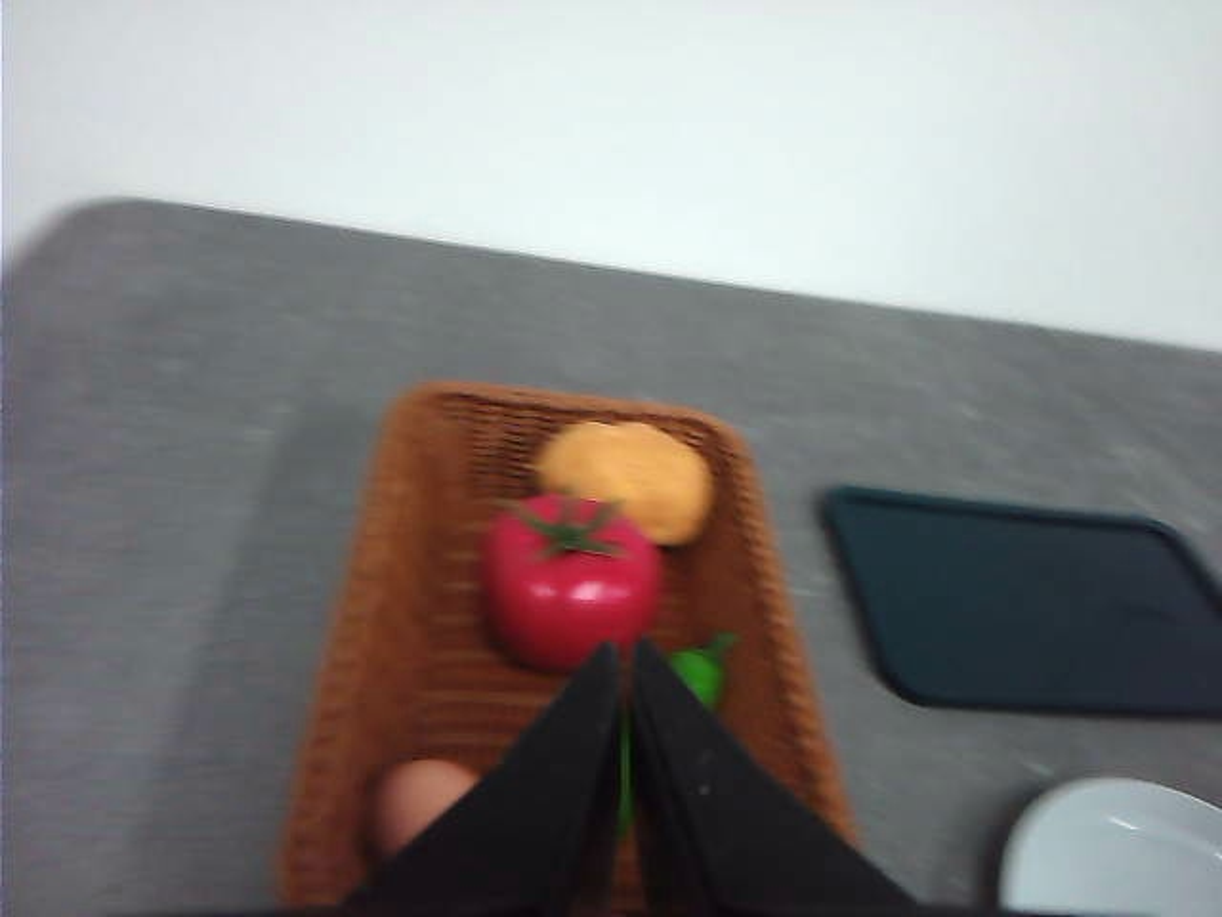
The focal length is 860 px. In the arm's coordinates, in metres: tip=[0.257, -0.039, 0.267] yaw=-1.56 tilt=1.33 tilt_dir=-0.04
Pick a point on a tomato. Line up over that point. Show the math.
Tomato: pixel (569, 579)
Spot straight below the gripper: below the image
Gap right in the image ≈ 0.006 m
Gap up in the image ≈ 0.189 m
Image right, in the arm's axes = (cos(yaw), sin(yaw)) = (cos(-1.56), sin(-1.56)) = (0.011, -1.000)
Image up, in the arm's axes = (-sin(yaw), cos(yaw)) = (1.000, 0.011)
Move = gap right * image right + gap up * image up = 0.006 * (0.011, -1.000) + 0.189 * (1.000, 0.011) = (0.189, -0.004) m
New position = tip + move = (0.257, -0.039) + (0.189, -0.004) = (0.446, -0.043) m
Length of the move = sqrt(0.189^2 + (-0.004)^2) = 0.189 m
Lined up before the move (within 0.02 m)? 0.189 >= 0.02, so no
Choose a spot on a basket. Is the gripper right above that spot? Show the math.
Basket: pixel (365, 709)
Spot straight below the gripper: below the image
Gap right in the image ≈ -0.066 m
Gap up in the image ≈ 0.135 m
Image right, in the arm's axes = (cos(yaw), sin(yaw)) = (cos(-1.56), sin(-1.56)) = (0.011, -1.000)
Image up, in the arm's axes = (-sin(yaw), cos(yaw)) = (1.000, 0.011)
Move = gap right * image right + gap up * image up = -0.066 * (0.011, -1.000) + 0.135 * (1.000, 0.011) = (0.134, 0.067) m
New position = tip + move = (0.257, -0.039) + (0.134, 0.067) = (0.391, 0.028) m
Length of the move = sqrt(0.134^2 + 0.067^2) = 0.150 m
Lined up (within 0.02 m)? 0.150 >= 0.02, so no
